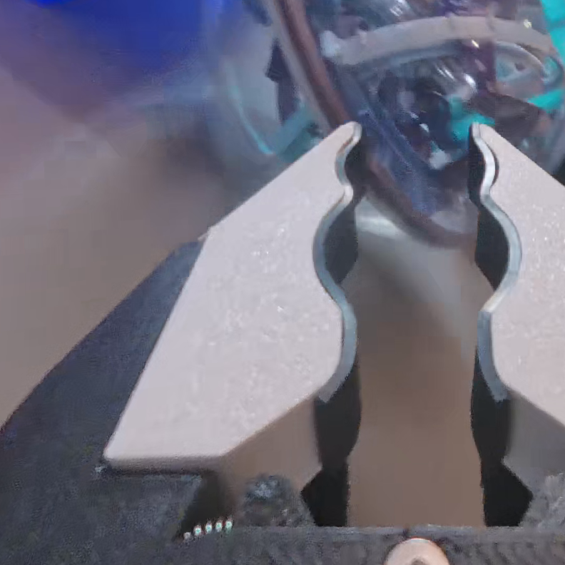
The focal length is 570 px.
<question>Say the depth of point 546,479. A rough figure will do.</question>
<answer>About 70 millimetres</answer>
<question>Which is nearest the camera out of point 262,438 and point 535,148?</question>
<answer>Point 262,438</answer>
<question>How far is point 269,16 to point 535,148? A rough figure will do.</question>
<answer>About 85 millimetres</answer>
